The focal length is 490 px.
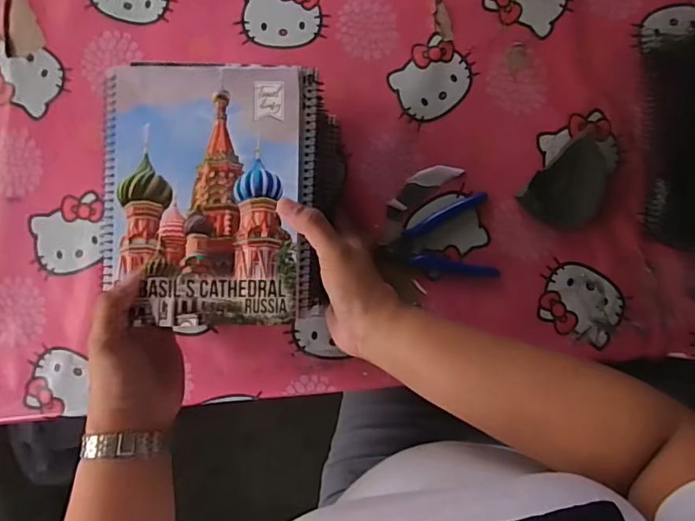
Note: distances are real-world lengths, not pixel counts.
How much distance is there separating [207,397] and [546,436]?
33.4cm

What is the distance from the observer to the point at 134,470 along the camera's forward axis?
1.257 ft

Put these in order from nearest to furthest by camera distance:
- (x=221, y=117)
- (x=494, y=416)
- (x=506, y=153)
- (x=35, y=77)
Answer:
(x=494, y=416)
(x=221, y=117)
(x=506, y=153)
(x=35, y=77)

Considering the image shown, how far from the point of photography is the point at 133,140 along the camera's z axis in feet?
1.33

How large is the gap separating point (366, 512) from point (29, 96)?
0.51 meters

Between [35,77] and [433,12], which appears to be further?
[35,77]

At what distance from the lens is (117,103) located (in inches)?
15.96

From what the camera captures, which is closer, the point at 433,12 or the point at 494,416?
the point at 494,416

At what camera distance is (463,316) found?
47.5 centimetres

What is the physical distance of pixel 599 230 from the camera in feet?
1.45

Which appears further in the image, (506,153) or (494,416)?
(506,153)

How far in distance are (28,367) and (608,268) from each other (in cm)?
58.3

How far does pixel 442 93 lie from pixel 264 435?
96.8 cm

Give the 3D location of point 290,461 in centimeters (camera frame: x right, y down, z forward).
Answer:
(-11.9, 45.7, 116.5)

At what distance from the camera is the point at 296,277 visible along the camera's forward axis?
38.6cm

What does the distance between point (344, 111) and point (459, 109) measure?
0.378 ft

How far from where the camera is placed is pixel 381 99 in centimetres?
48.5

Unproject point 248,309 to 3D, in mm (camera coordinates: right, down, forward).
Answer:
(-71, 37, 389)

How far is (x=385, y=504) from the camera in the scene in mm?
299

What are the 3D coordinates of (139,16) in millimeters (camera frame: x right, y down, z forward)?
(-204, -249, 525)

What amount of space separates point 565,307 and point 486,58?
26.4 cm

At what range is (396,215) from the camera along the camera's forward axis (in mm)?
485

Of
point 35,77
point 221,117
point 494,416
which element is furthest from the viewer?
point 35,77
